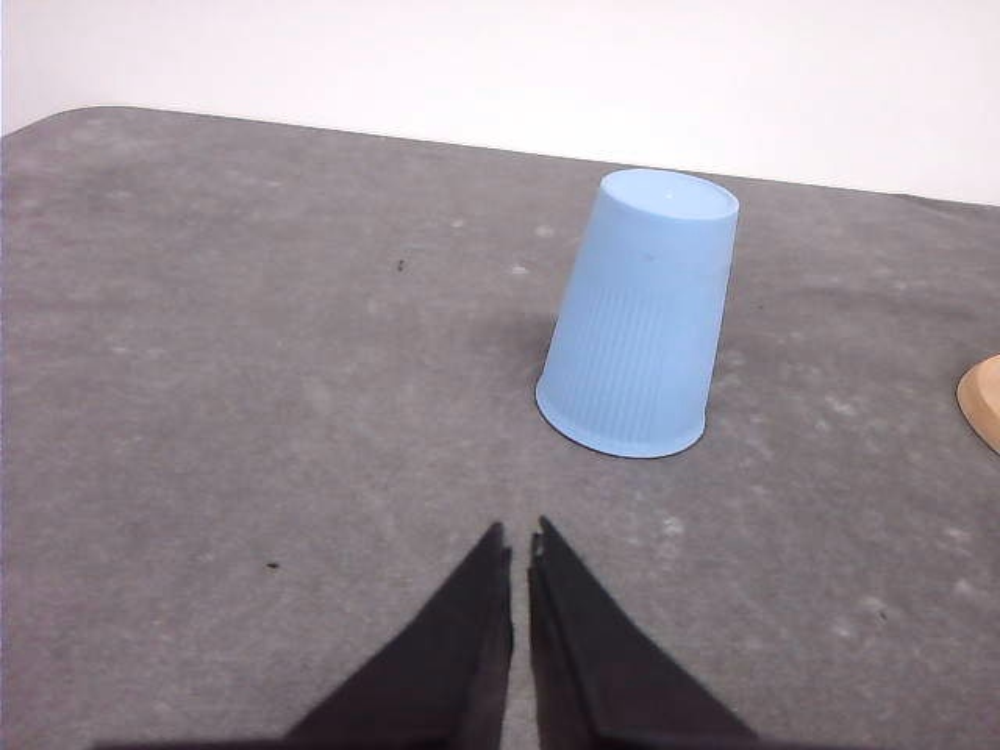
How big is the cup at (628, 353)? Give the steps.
Real span ~ 12.5 cm
Edges: (613, 453), (658, 171)
Span in the image = sqrt((658 - 613)**2 + (453 - 171)**2) = 286 px
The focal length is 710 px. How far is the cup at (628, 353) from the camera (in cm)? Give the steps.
Distance from the camera = focal length * real span / span in the image = 710 * 12.5 / 286 = 31.0 cm
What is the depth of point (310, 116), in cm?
67.6
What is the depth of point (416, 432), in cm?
31.8
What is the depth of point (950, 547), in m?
0.296
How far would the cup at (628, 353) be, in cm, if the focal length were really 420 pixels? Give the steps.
Distance from the camera = focal length * real span / span in the image = 420 * 12.5 / 286 = 18.4 cm
